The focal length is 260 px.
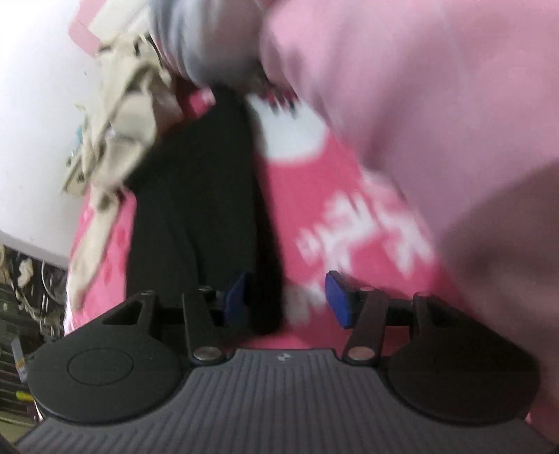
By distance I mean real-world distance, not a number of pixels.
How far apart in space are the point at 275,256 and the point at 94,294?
1.533 ft

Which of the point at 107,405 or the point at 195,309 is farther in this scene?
the point at 195,309

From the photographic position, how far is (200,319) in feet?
0.238

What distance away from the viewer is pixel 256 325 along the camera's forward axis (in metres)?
0.181

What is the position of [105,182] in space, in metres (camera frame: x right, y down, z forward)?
(-0.309, -0.063, 0.368)

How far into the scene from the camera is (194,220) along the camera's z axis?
24.5cm

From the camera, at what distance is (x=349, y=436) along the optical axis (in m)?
0.032

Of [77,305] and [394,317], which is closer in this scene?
[394,317]

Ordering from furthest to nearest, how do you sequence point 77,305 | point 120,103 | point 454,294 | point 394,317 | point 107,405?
point 77,305 > point 120,103 > point 454,294 > point 394,317 > point 107,405

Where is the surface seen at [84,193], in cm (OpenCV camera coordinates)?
(-125.0, -16.1, 126.1)

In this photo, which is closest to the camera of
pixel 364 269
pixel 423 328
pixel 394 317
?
pixel 423 328

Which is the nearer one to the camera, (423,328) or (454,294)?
(423,328)

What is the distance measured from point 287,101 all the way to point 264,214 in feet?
0.430

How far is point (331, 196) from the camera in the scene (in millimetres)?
198

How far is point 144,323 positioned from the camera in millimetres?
65

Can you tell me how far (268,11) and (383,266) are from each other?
0.592ft

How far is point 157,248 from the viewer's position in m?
0.273

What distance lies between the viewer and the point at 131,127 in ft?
1.062

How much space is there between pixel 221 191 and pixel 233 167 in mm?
28

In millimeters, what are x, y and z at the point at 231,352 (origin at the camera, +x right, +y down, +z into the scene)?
(-14, 33, 58)

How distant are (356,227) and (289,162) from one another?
95 millimetres

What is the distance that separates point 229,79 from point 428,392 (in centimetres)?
28.3

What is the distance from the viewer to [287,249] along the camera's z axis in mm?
204
